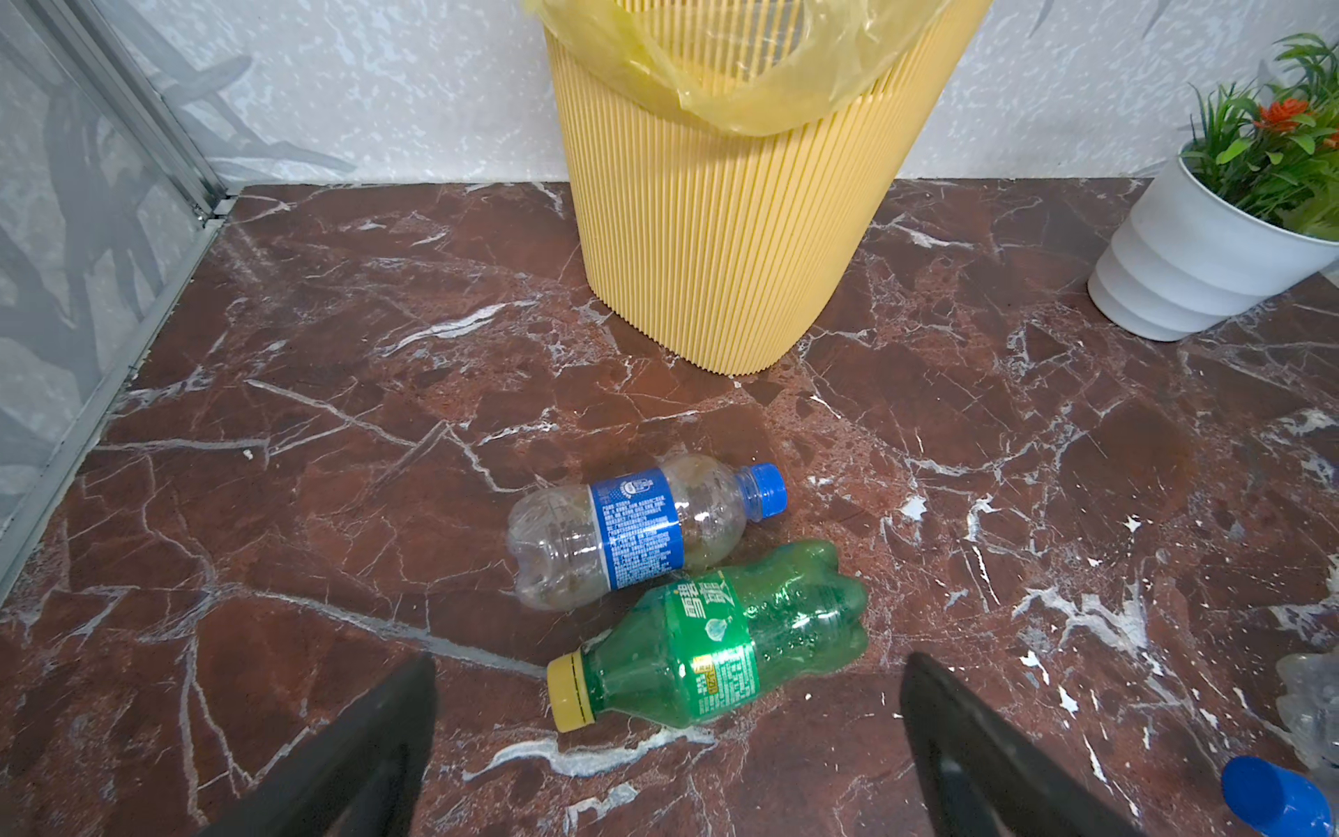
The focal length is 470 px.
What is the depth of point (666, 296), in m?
0.330
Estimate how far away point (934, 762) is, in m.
0.083
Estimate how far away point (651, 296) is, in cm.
34.2
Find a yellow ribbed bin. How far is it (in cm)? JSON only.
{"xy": [722, 224], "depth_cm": 26.3}
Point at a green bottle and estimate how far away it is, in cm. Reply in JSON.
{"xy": [722, 635], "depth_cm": 21.5}
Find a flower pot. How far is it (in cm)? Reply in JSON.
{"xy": [1192, 259], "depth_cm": 36.4}
